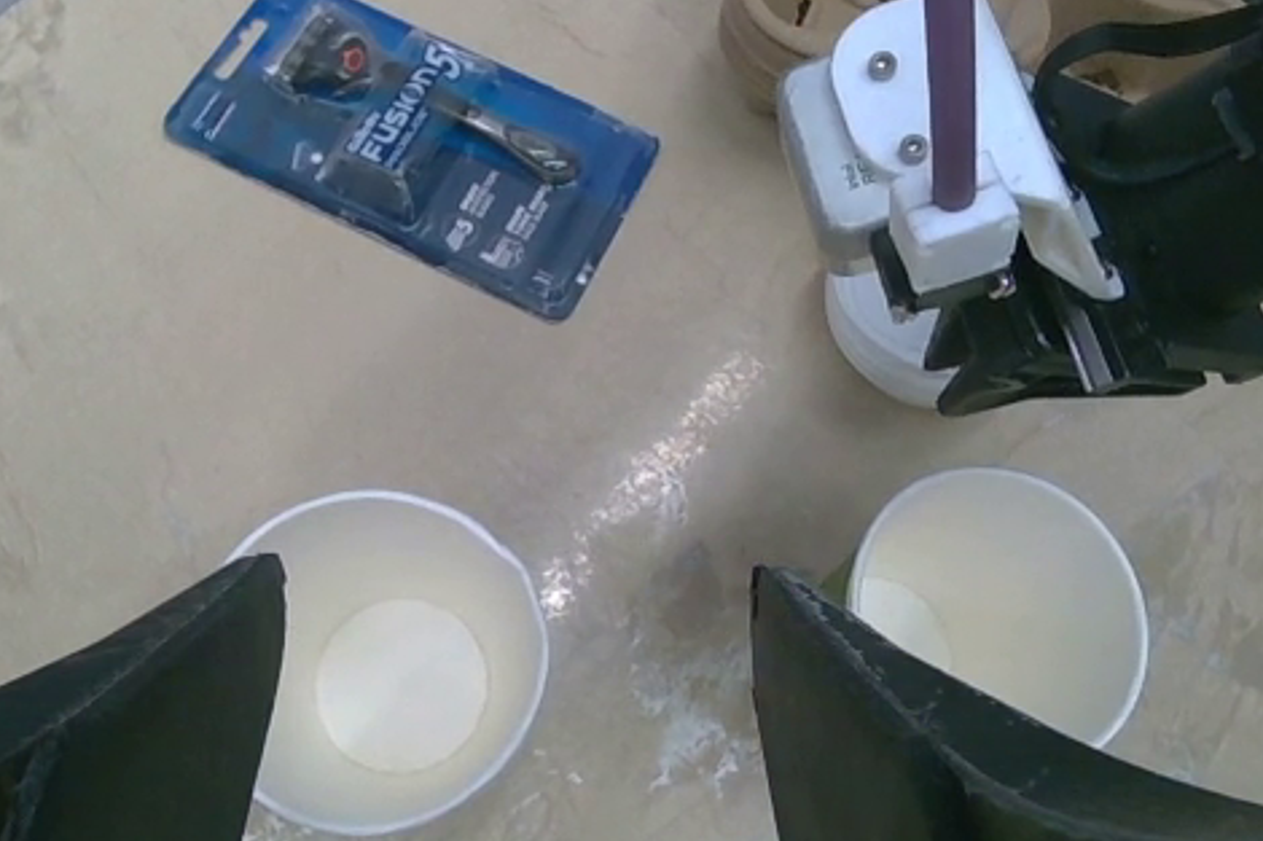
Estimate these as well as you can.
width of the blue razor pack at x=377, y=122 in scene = 8.8 cm.
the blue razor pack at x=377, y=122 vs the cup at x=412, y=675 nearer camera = The cup.
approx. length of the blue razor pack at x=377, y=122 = 19.9 cm.
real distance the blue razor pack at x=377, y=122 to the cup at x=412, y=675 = 22.4 cm.
